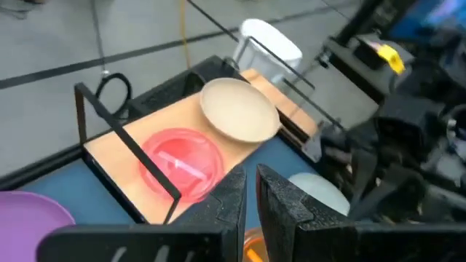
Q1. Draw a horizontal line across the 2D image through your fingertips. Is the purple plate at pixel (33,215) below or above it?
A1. In the 2D image, the purple plate at pixel (33,215) is below the fingertips.

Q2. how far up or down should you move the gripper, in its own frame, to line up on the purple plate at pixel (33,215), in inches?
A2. It's 6.7 inches down.

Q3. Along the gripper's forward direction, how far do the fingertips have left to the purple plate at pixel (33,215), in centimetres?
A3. Approx. 17.8 centimetres.

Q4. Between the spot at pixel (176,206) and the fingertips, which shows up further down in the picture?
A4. The spot at pixel (176,206) is further down in the picture.

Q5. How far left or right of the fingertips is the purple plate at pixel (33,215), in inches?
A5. Just about 11.9 inches left.

